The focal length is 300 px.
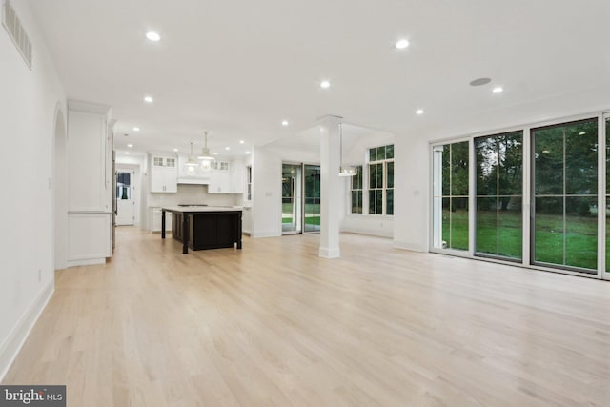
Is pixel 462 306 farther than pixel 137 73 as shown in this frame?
No

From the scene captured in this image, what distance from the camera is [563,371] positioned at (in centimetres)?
200

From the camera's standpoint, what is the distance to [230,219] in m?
7.02

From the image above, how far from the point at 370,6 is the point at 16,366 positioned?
3.77 m

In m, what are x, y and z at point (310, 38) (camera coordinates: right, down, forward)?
(0.05, -1.69, 3.04)

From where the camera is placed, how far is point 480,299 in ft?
11.4

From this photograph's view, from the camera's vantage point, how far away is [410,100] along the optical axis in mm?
4941

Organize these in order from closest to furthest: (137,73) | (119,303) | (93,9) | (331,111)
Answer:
(93,9), (119,303), (137,73), (331,111)

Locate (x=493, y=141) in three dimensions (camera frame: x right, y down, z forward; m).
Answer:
(3.67, -1.21, 5.77)

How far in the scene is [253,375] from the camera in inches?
74.7

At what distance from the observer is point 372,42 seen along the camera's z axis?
3100 millimetres

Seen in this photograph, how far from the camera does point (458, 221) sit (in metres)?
6.32

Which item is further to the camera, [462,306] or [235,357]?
[462,306]

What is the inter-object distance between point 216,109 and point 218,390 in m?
4.75

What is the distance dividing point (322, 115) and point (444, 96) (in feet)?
7.14

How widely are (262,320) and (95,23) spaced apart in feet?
10.6

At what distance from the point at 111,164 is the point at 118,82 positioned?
258 centimetres

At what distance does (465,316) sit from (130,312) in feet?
11.0

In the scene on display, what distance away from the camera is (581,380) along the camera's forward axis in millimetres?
1891

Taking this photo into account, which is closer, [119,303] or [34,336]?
[34,336]

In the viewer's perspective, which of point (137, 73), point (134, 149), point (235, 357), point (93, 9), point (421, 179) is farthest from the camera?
point (134, 149)

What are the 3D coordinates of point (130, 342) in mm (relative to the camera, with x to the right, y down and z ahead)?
(-1370, 1090, 2318)

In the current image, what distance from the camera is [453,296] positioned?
3566 millimetres
